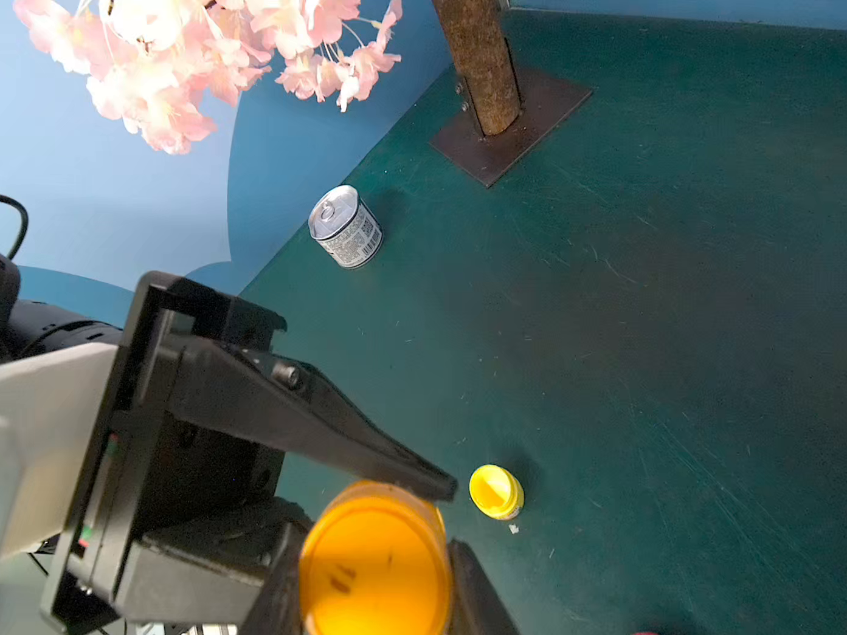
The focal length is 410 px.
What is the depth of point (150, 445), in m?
0.12
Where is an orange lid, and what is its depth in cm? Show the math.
Position in the image: (376, 577)
Edge pixels: (300, 580), (452, 580)
Apparent span = 452 − 300 = 152 px
Physical span ≈ 3.1 cm
Distance from the camera = focal length × physical span / apparent span = 410 × 3.1 / 152 = 8.4 cm
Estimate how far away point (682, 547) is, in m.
0.25
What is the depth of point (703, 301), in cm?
30.2
